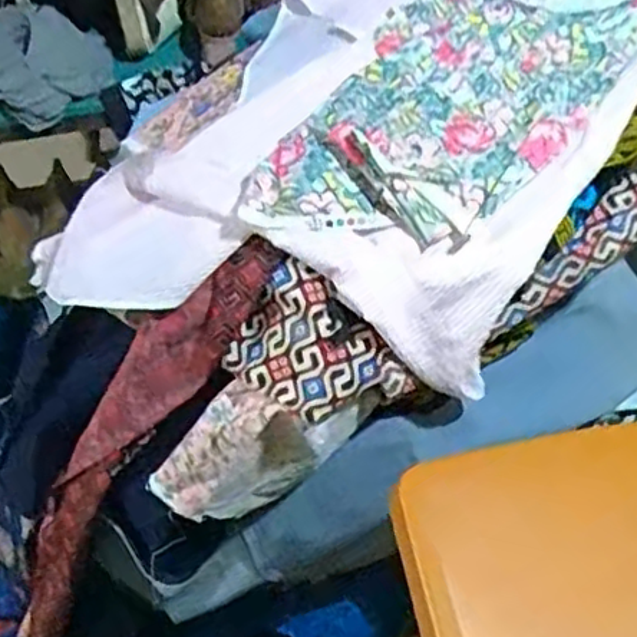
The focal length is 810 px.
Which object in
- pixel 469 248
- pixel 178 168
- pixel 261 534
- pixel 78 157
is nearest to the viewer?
pixel 469 248

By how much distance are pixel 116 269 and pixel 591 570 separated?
0.532 metres

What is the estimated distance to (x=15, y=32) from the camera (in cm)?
116.9

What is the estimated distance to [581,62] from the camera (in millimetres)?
778

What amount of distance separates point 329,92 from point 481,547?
45.4 cm

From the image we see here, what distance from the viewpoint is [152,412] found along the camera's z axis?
80.9 cm

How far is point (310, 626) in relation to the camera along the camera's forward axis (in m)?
1.030

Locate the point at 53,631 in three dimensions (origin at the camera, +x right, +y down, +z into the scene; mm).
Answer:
(-359, 425, 1036)

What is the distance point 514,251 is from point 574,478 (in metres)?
0.219

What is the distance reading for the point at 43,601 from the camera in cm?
100.4

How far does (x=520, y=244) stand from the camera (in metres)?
0.721

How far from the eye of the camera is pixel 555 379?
940 mm

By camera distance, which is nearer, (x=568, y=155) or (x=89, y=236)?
(x=568, y=155)

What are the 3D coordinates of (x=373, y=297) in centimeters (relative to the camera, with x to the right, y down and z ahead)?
(4.7, -1.6, 72.7)

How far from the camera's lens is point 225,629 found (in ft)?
3.981

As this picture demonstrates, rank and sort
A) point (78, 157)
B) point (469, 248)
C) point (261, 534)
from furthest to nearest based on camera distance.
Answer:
point (78, 157)
point (261, 534)
point (469, 248)

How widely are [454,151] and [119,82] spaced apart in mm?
613

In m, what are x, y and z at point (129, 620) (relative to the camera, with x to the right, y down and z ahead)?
(-0.258, 0.413, 1.053)

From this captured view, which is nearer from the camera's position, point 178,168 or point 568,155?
point 568,155

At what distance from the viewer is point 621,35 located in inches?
30.40

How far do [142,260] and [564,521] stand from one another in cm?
47.0

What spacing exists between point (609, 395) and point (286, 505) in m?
0.410

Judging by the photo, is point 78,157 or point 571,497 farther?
point 78,157
